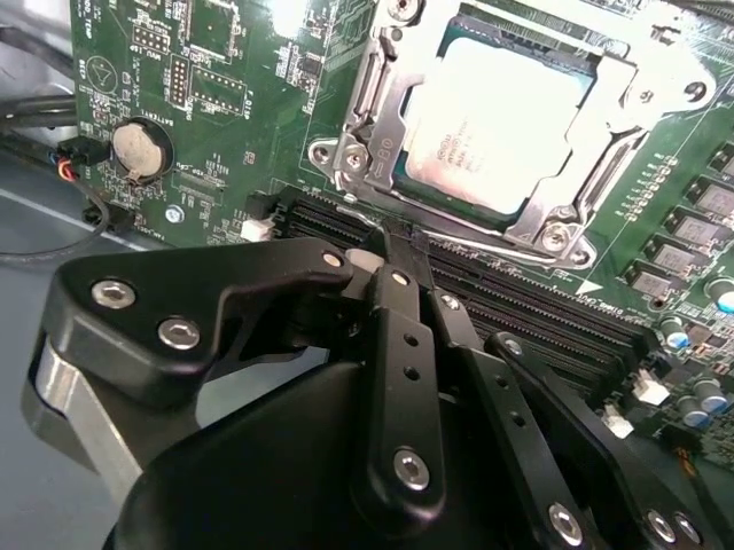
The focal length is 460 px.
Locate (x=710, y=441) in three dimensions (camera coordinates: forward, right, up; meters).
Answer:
(0.178, 0.137, -0.067)

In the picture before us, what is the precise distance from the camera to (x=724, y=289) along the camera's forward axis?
0.460 feet

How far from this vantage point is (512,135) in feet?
0.43

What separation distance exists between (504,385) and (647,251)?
84 millimetres

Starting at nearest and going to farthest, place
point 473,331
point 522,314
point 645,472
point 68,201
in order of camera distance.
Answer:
1. point 645,472
2. point 473,331
3. point 522,314
4. point 68,201

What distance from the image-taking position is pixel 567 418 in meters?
0.10

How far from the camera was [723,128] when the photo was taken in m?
0.12

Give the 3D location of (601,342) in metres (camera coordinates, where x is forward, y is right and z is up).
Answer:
(0.163, 0.085, -0.025)

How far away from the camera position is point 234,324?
9.0 centimetres

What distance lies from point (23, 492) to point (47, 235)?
107 mm

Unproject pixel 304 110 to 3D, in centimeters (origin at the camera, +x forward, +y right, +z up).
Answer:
(14.9, -2.0, 5.3)

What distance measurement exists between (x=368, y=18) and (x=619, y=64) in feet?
0.23

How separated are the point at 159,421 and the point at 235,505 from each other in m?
0.02

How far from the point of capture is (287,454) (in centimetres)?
6.4

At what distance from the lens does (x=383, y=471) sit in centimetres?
6.0

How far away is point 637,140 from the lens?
0.13 metres

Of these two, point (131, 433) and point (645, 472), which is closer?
point (131, 433)

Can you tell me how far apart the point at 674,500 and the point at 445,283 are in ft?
0.31

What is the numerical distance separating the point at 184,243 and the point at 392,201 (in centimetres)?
9.3

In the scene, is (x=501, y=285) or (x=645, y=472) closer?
(x=645, y=472)

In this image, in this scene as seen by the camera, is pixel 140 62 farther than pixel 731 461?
No

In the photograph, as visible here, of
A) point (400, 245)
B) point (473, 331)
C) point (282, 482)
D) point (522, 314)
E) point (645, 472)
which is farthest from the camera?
point (522, 314)

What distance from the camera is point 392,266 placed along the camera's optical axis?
123mm
